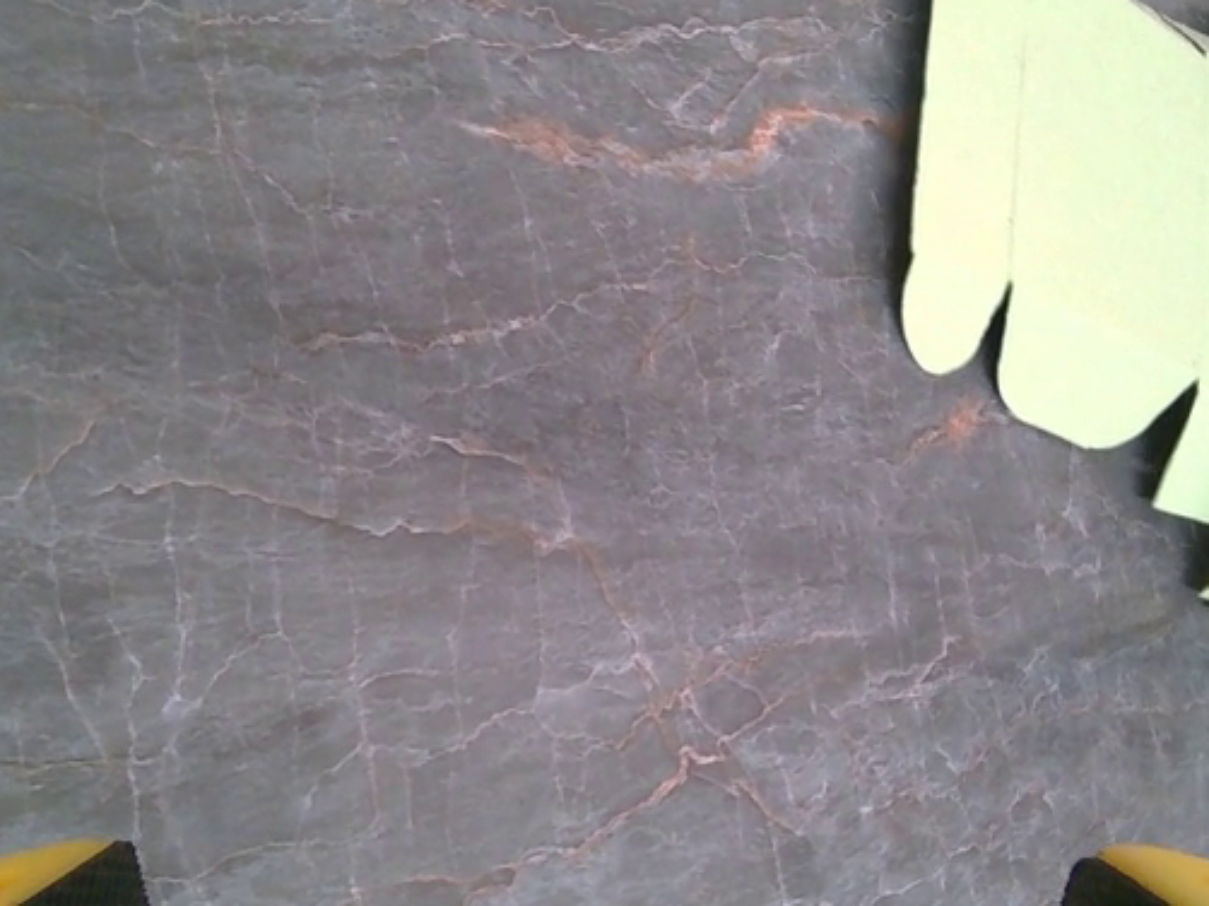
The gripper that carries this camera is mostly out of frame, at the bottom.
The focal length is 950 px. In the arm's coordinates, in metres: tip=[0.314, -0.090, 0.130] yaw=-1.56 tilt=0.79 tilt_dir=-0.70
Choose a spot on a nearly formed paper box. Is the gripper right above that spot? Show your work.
Nearly formed paper box: at (1164, 196)
Where the gripper would land: (290, 769)
Error right in the image ≈ 0.312 m
Error up in the image ≈ 0.190 m
Image right, in the arm's axes = (cos(yaw), sin(yaw)) = (cos(-1.56), sin(-1.56)) = (0.011, -1.000)
Image up, in the arm's axes = (-sin(yaw), cos(yaw)) = (1.000, 0.011)
Move = error right · image right + error up · image up = 0.312 · (0.011, -1.000) + 0.190 · (1.000, 0.011) = (0.193, -0.310) m
Target = tip + move = (0.314, -0.090) + (0.193, -0.310) = (0.507, -0.400) m
Distance to move = √(0.193² + (-0.310)²) = 0.365 m
Lined up (within 0.02 m)? 0.365 ≥ 0.02, so no
